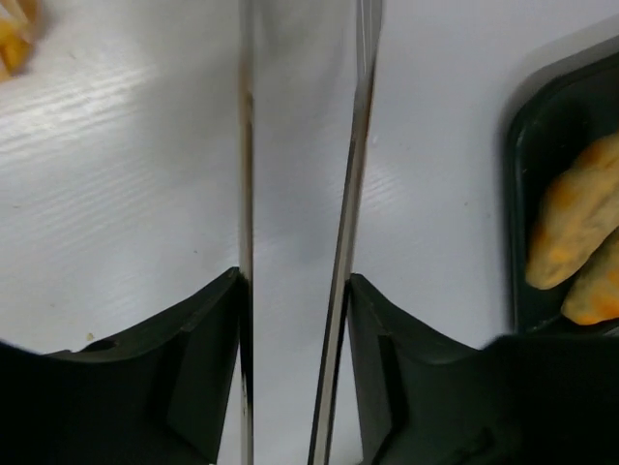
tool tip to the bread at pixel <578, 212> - 7.7 inches
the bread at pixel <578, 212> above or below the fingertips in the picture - above
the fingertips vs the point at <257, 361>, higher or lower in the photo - higher
